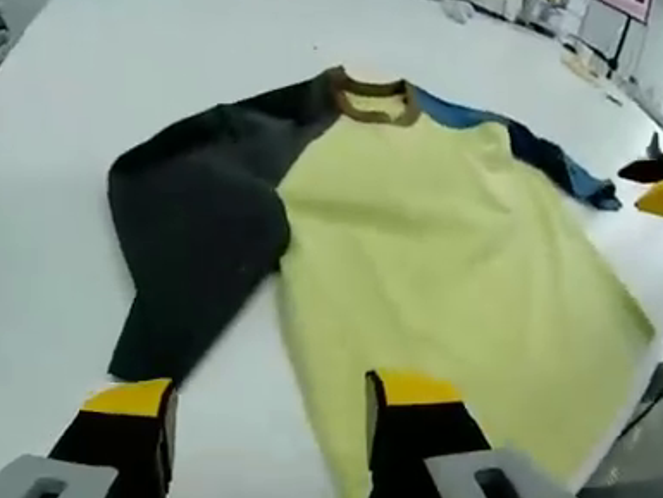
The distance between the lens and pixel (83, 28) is 17 inches.
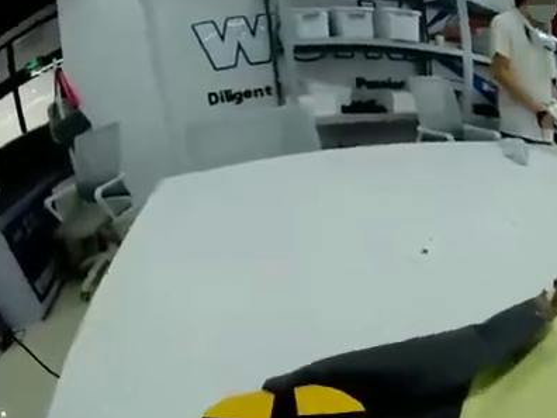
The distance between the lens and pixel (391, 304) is 12 inches.
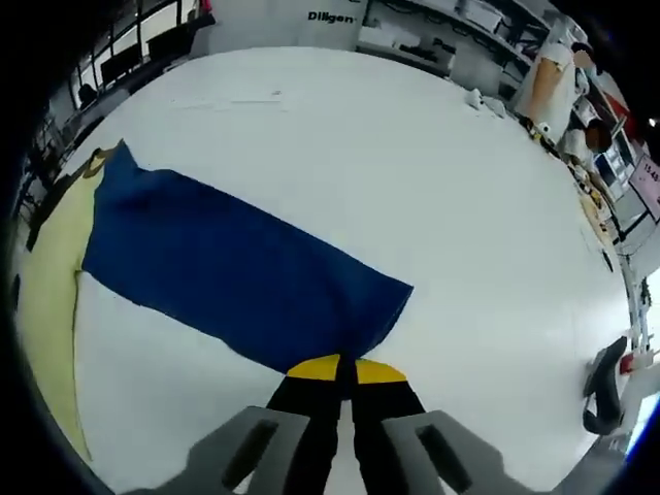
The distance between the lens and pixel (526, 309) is 6 inches.
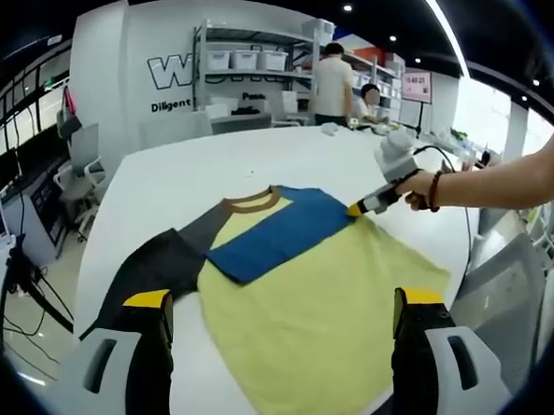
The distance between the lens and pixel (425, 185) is 10 inches.
